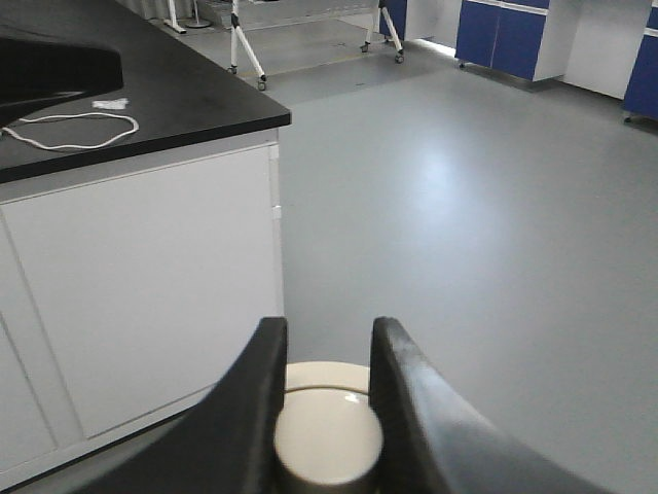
distance from camera to point (x=215, y=302)?
=> 1.17 metres
Which one is closer to the lens, point (x=431, y=140) or point (x=24, y=195), in this image?
=> Point (x=24, y=195)
Is point (x=487, y=386) or is point (x=390, y=266) the farther one from the camera?
=> Point (x=390, y=266)
